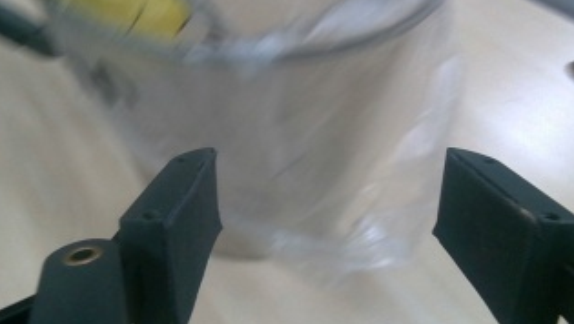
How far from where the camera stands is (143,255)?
0.069 m

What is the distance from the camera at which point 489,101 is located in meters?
0.345

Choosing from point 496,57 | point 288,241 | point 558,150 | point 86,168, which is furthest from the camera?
point 496,57

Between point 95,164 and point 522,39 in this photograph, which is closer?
point 95,164

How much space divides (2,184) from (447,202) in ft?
0.920

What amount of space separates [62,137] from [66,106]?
0.033 meters

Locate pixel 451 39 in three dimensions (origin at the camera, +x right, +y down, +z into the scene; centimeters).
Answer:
(16.5, -12.4, 38.9)

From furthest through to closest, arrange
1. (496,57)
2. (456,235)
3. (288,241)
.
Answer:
(496,57)
(288,241)
(456,235)

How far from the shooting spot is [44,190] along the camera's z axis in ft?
0.859

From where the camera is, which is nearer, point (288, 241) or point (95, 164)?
point (288, 241)

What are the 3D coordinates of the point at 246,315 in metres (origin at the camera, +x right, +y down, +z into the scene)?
(-0.022, 0.085, 0.223)

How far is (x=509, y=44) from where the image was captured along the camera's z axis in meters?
0.402

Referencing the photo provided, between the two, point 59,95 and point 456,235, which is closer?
point 456,235

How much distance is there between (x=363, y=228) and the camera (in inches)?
10.21

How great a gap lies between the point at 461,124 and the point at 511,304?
27.6 cm

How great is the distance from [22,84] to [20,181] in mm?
100

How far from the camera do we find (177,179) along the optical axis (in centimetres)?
8.3

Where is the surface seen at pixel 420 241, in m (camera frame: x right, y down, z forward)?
(0.086, 0.051, 0.256)

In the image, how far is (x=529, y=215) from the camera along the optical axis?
0.230ft

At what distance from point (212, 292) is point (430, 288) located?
0.129m

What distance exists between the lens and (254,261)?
9.52 inches

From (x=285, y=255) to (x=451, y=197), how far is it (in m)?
0.163

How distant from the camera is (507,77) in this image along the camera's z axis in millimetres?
367
